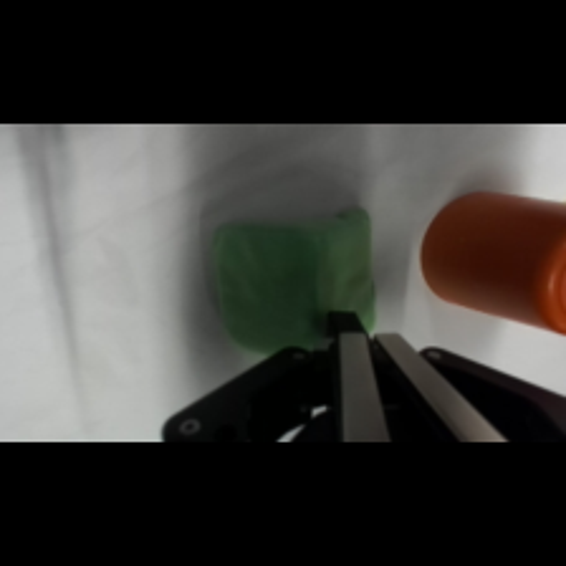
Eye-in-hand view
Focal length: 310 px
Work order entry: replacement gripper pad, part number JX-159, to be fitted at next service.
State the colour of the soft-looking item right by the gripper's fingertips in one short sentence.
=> It is green.
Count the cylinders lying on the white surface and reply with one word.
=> One
how far between the orange cylinder at (496,264) and the spot at (294,284)
(in cm) Digits only.
=> 10.5
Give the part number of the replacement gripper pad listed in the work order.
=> Part number JX-159
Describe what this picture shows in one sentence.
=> A gripper reaches toward a green item on a wrinkled white surface, with an orange cylindrical object lying to the right.
